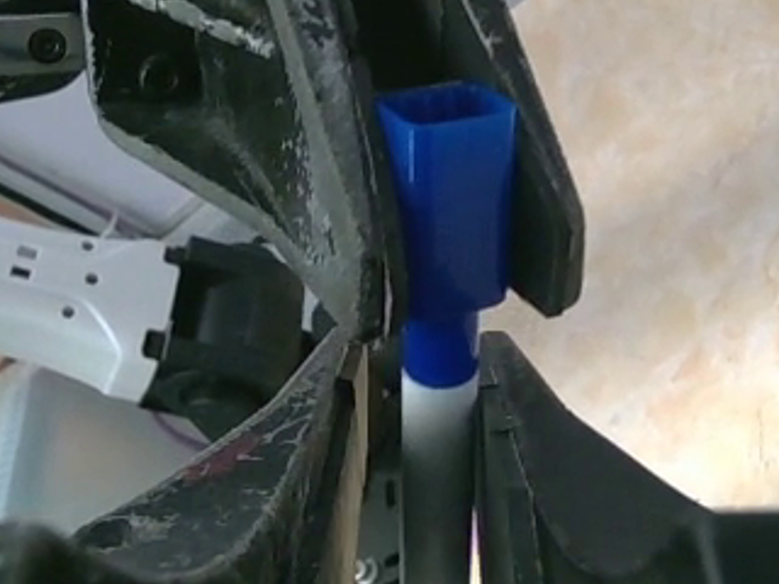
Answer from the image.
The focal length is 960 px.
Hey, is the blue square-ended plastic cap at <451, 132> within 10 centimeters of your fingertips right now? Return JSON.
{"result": true}

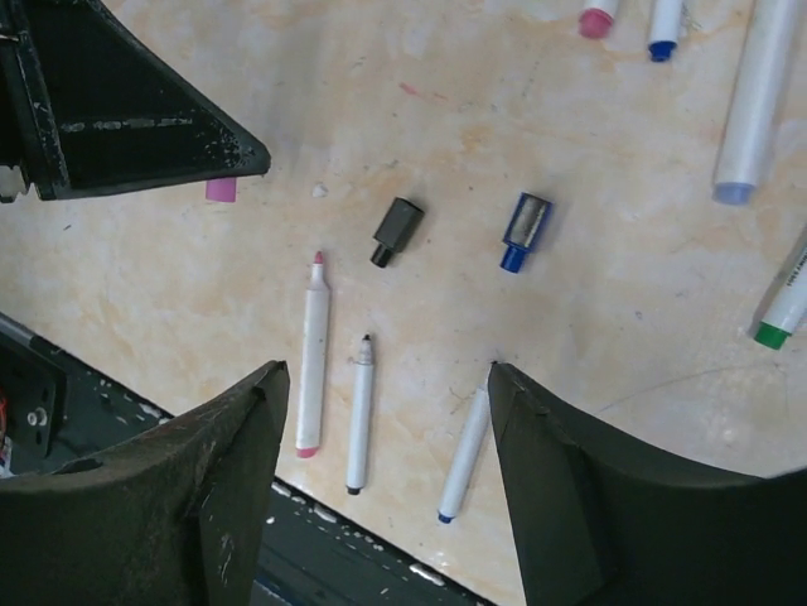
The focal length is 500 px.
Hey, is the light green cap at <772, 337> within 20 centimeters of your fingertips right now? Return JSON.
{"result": true}

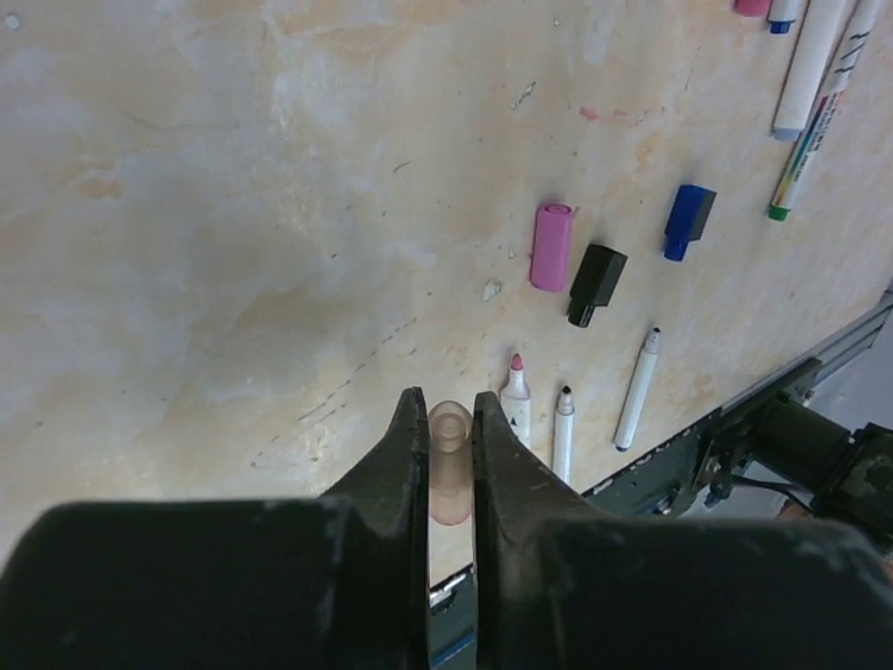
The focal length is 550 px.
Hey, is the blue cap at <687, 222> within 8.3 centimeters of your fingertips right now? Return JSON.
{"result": false}

